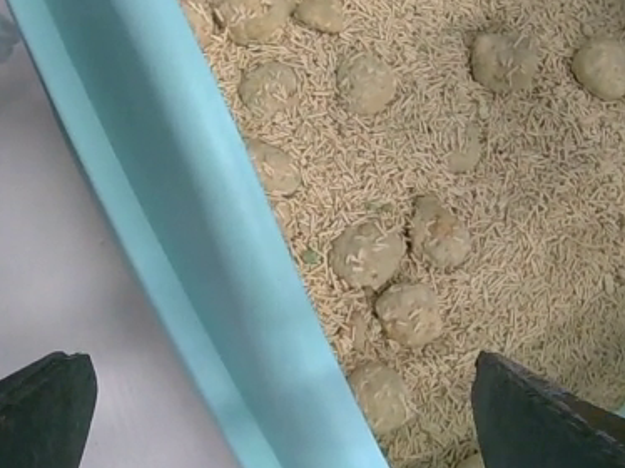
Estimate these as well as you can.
Looking at this photo, what's the depth of the spot at <533, 2>? Tell me briefly.
The spot at <533, 2> has a depth from the camera of 380 millimeters.
What's the 3D distance the spot at <276, 263> to the spot at <10, 360>? Tell me briefly.
The spot at <10, 360> lies at a distance from the spot at <276, 263> of about 180 millimeters.
please estimate depth for the spot at <10, 360>
Tell me briefly.
The range from the camera to the spot at <10, 360> is 305 millimeters.
What is the Euclidean distance between the spot at <117, 35> and the spot at <533, 2>? Tell me briefly.
The spot at <117, 35> and the spot at <533, 2> sit about 263 millimeters from each other.
How far off is the spot at <117, 35> from whoever took this picture? Tell me briefly.
Relative to the camera, the spot at <117, 35> sits at a depth of 202 millimeters.
Let me know the depth of the spot at <445, 213>. Tell me briefly.
From where the picture was taken, the spot at <445, 213> is about 330 millimeters away.
Can you estimate how far the spot at <445, 213> is from the spot at <164, 236>? Tell me briefly.
As the crow flies, the spot at <164, 236> to the spot at <445, 213> is 155 millimeters.
What's the camera depth reading for the spot at <497, 25>? Tell me briefly.
From where the picture was taken, the spot at <497, 25> is about 374 millimeters away.
